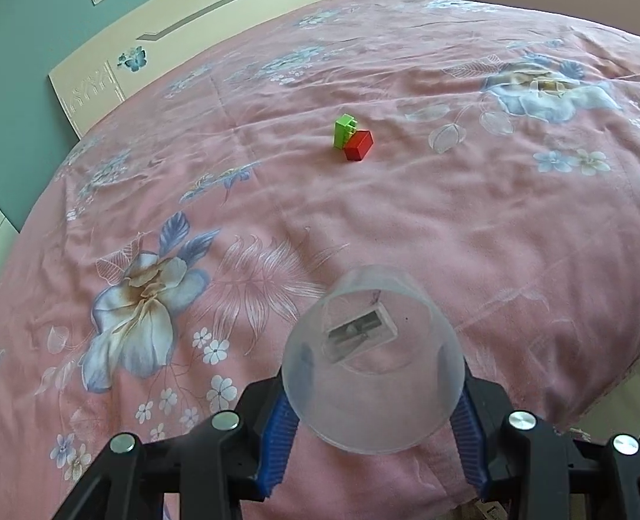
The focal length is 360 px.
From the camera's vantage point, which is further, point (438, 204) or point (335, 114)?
point (335, 114)

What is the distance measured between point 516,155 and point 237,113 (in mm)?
570

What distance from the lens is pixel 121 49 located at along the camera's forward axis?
154.5 centimetres

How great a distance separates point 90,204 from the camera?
728 millimetres

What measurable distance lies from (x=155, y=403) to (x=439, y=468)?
23.5cm

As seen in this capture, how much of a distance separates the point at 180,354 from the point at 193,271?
101 mm

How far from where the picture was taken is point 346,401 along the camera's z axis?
87mm

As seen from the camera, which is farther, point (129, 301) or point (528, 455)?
point (129, 301)

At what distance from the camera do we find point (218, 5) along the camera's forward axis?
160.3 cm

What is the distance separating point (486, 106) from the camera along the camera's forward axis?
39.2 centimetres

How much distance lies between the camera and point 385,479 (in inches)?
8.01

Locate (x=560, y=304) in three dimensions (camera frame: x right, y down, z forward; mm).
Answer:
(169, 32, 214)

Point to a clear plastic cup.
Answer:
(370, 361)

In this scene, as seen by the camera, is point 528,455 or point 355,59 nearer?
point 528,455

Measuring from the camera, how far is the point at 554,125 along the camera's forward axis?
12.93 inches

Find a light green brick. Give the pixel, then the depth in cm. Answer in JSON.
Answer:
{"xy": [344, 131], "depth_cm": 42.7}

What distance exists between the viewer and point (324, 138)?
0.482 metres

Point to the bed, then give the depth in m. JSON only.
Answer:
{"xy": [492, 237], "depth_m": 0.265}

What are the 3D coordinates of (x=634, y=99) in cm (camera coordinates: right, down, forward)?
(43.5, -23.8, 32.9)

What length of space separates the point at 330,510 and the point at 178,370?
171mm
